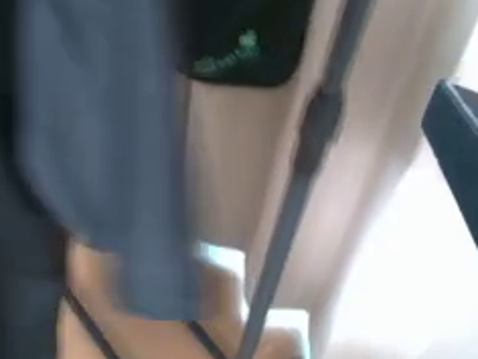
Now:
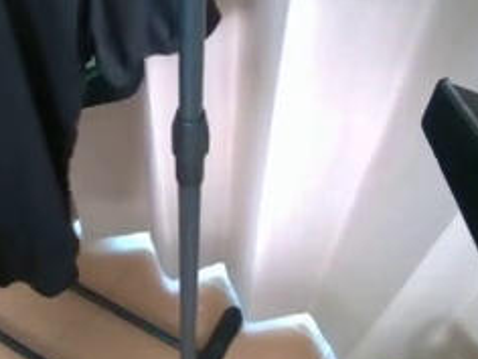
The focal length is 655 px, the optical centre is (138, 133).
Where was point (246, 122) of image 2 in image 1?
[383, 162]
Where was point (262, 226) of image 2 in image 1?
[362, 278]
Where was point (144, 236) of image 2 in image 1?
[240, 256]
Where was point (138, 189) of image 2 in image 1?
[255, 203]
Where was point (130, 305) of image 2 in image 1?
[200, 317]
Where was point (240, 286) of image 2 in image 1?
[315, 341]
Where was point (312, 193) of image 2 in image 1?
[429, 262]
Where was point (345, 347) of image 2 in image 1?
out of view
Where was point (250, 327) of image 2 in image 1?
out of view
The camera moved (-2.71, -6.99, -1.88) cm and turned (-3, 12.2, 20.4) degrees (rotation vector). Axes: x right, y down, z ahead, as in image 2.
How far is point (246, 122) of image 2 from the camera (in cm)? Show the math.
In image 1: (383, 162)
Lens distortion: small
Without the rotation = (383, 162) rotated by (3, -12.2, -20.4) degrees = (226, 69)
Shift in y = 69 - 122 = -53 px
Pixels from centre = 69 - 133 = -64 px
Depth = (focal length * move down - pixels from centre * move ahead) / shift = (655 * (-6.99) - (-64) * (-1.88)) / (-53) = (-4578.45 - 120.32) / (-53) = -4698.77 / (-53) = 88.7 cm
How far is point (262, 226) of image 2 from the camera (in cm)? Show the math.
In image 1: (362, 278)
Lens distortion: small
Without the rotation = (362, 278) rotated by (3, -12.2, -20.4) degrees = (244, 178)
Shift in y = 178 - 226 = -48 px
Pixels from centre = 178 - 133 = 45 px
Depth = (focal length * move down - pixels from centre * move ahead) / shift = (655 * (-6.99) - 45 * (-1.88)) / (-48) = (-4578.45 - (-84.6)) / (-48) = -4493.85 / (-48) = 93.6 cm
